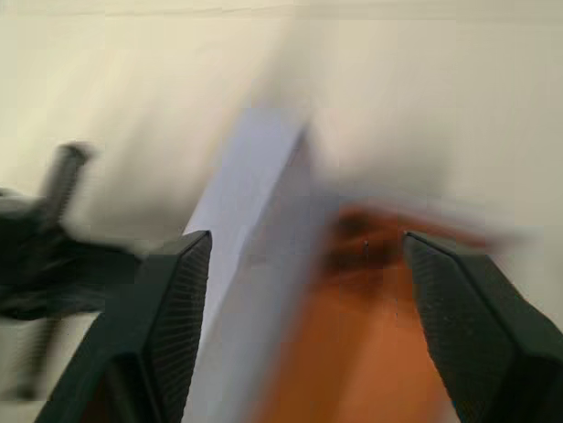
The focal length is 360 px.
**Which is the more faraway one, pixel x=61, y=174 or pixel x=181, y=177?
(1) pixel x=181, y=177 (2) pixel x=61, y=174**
1

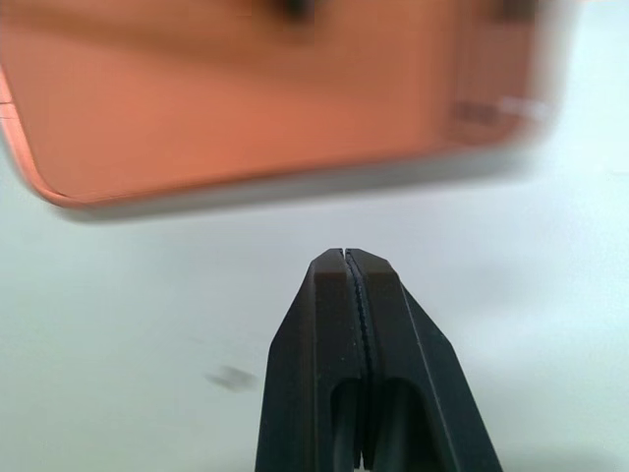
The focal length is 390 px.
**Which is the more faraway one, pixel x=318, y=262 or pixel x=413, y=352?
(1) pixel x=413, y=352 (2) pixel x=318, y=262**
2

